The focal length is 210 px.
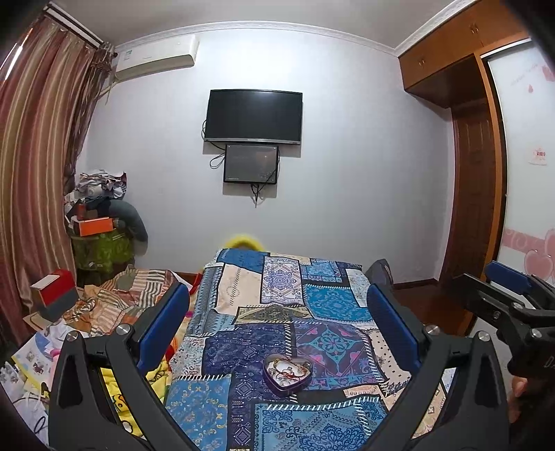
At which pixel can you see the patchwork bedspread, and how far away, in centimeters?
[322,305], 76.9 centimeters

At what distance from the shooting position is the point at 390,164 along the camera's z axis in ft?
5.447

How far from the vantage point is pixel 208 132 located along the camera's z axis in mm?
1440

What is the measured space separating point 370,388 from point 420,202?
1.959 metres

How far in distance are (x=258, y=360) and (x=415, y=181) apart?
2017mm

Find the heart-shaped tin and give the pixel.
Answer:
(287, 374)

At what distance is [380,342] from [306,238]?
4.233ft

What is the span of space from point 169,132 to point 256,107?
2.458 ft

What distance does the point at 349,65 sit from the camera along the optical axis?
146.6cm

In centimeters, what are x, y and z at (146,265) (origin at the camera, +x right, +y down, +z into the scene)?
(-120.0, 37.7, 164.6)

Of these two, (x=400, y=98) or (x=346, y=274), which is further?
(x=400, y=98)

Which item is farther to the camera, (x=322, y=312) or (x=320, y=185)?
(x=320, y=185)

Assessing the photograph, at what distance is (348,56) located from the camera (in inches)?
56.91

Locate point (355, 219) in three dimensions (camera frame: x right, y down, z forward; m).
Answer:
(0.652, -0.038, 1.723)

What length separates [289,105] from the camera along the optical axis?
145.3 centimetres

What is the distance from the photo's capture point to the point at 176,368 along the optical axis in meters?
0.382

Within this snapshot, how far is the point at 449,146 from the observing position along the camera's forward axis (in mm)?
1667

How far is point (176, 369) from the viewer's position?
1.240ft

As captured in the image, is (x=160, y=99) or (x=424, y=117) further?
(x=424, y=117)
